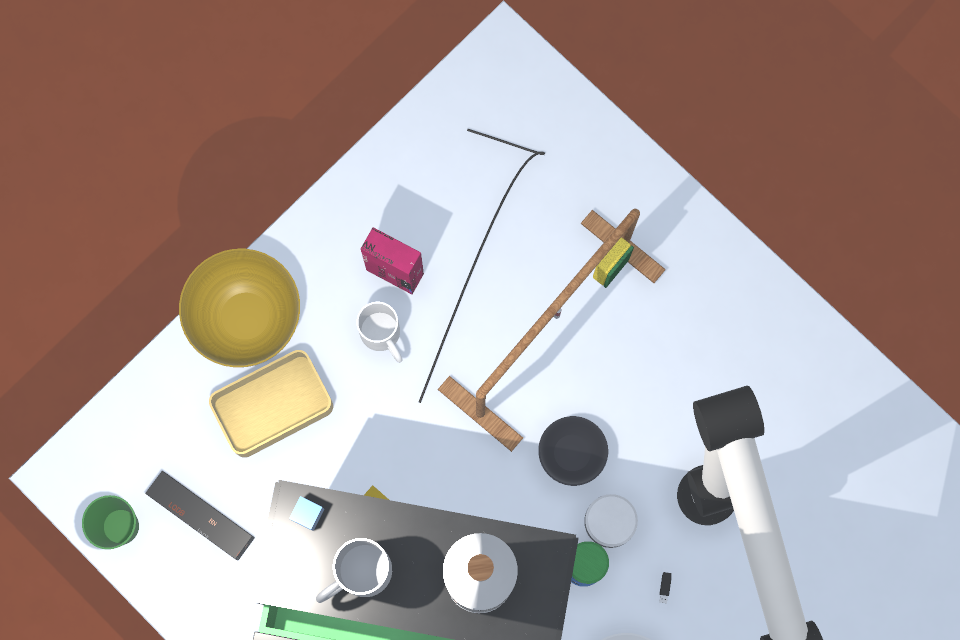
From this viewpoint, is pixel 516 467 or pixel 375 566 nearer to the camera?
pixel 375 566

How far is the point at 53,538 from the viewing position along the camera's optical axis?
3.497 metres

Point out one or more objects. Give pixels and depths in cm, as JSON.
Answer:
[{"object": "USB stick", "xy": [665, 587], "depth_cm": 282.7}, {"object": "bowl", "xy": [239, 308], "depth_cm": 291.5}]

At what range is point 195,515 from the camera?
281.7 centimetres

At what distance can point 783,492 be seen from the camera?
2.865 metres

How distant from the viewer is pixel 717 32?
370.4cm

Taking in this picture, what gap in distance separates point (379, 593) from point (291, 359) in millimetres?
706

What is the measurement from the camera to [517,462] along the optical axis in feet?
9.423

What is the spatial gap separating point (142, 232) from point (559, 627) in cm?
167.4

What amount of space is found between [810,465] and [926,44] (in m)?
1.236

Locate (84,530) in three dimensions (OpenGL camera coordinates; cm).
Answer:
(-62.5, -33.3, -275.3)

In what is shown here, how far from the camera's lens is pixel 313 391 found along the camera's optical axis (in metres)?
2.890

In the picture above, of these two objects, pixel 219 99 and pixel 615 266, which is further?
pixel 219 99

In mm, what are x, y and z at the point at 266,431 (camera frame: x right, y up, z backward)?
(-352, -184, -2877)

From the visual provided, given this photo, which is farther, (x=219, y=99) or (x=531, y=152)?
(x=219, y=99)

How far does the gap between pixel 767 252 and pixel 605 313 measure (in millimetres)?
294

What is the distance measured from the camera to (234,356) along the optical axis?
9.445 ft

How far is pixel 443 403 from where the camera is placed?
9.482 feet
